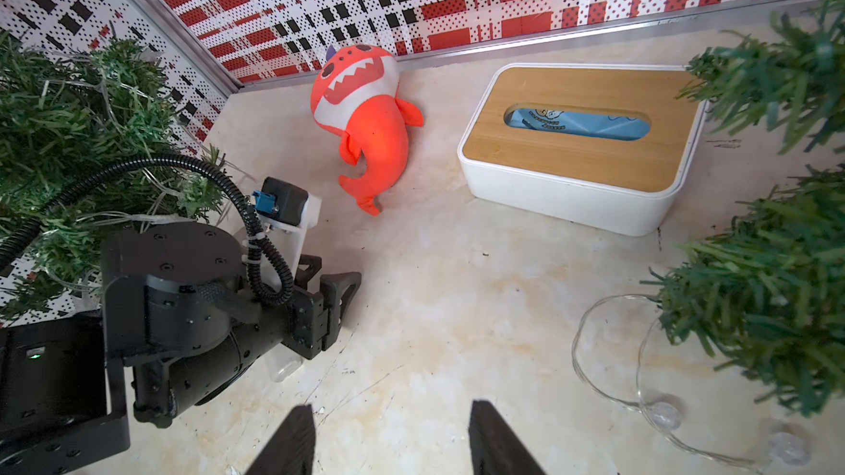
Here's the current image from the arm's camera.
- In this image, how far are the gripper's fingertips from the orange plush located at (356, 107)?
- Straight-line range from the fingertips to the orange plush located at (356, 107): 14.5 inches.
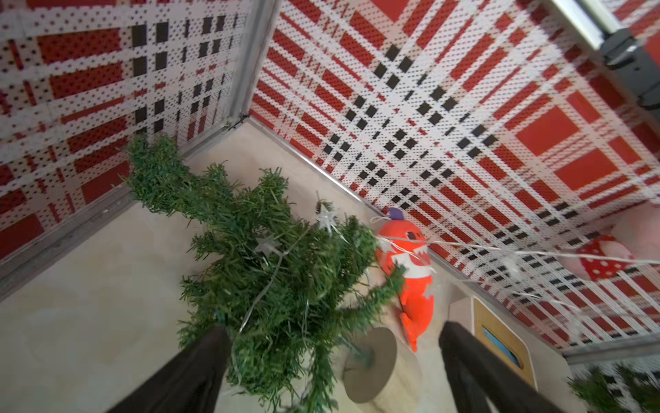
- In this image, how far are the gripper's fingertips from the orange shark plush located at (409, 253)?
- Straight-line range from the fingertips to the orange shark plush located at (409, 253): 14.5 inches.
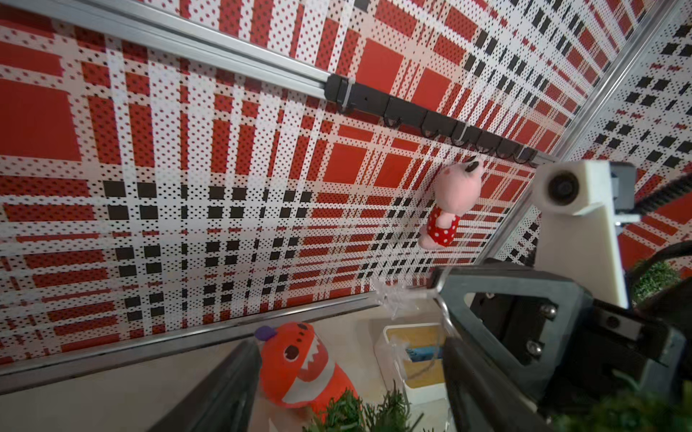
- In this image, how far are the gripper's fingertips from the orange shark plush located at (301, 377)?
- Straight-line range from the fingertips to the orange shark plush located at (301, 377): 13.2 inches.
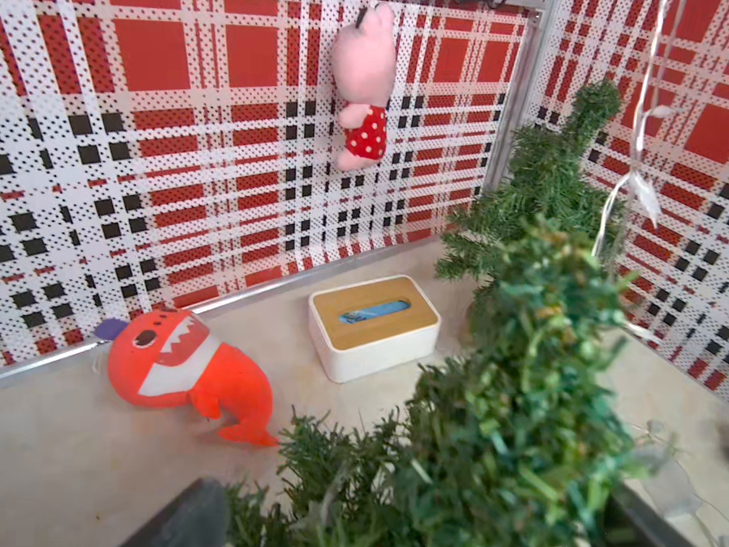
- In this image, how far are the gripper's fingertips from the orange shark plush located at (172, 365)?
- Straight-line range from the fingertips to the orange shark plush located at (172, 365): 17.3 inches.
